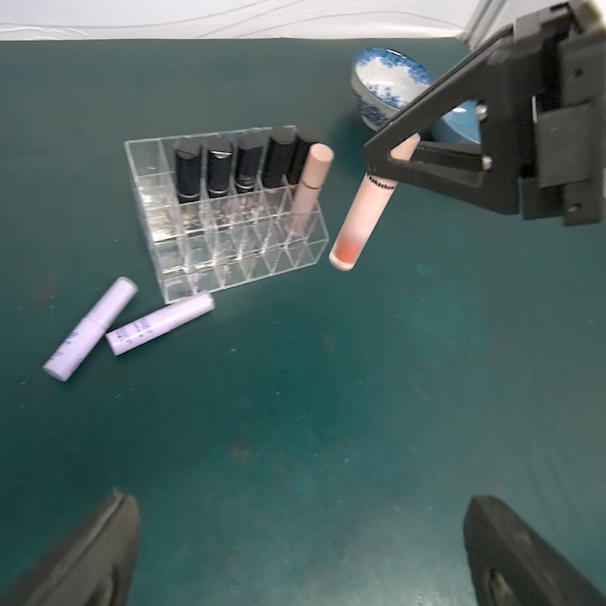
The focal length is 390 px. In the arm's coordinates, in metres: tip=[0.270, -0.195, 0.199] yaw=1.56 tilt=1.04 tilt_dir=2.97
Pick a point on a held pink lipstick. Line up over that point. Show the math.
Held pink lipstick: at (359, 221)
Where the gripper would land: (225, 541)
Offset right in the picture: about 0.048 m
Offset up in the picture: about 0.147 m
Picture right, in the arm's axes = (cos(yaw), sin(yaw)) = (cos(1.56), sin(1.56)) = (0.011, 1.000)
Picture up, in the arm's axes = (-sin(yaw), cos(yaw)) = (-1.000, 0.011)
Move = offset right * picture right + offset up * picture up = 0.048 * (0.011, 1.000) + 0.147 * (-1.000, 0.011) = (-0.146, 0.050) m
New position = tip + move = (0.270, -0.195) + (-0.146, 0.050) = (0.124, -0.145) m
Distance to move = sqrt((-0.146)^2 + 0.050^2) = 0.154 m
Already lined up (within 0.02 m)? 0.154 >= 0.02, so no
